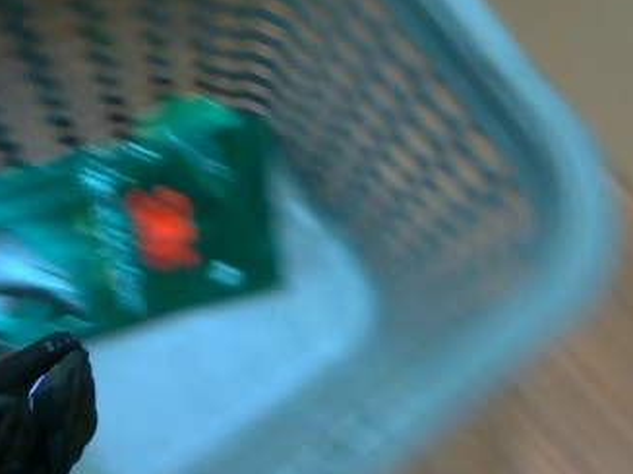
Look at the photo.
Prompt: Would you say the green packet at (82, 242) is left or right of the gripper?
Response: left

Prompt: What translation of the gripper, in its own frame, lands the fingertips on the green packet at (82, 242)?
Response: Left 0.190 m / down 0.147 m / forward 0.242 m

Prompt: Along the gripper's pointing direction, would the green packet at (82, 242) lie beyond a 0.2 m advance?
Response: Yep

